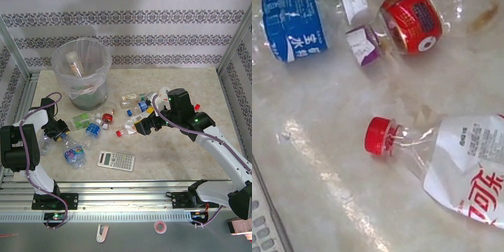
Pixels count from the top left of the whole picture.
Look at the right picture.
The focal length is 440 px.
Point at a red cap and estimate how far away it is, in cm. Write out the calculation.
Location: (379, 136)
Endpoints: (371, 154), (382, 118)
Apparent span = √((382 − 371)² + (154 − 118)²) = 38 px
True span ≈ 2.9 cm
Distance from the camera = focal length × true span / apparent span = 440 × 2.9 / 38 = 33.6 cm
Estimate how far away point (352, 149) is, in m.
0.361
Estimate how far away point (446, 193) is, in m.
0.305
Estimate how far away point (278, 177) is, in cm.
36.4
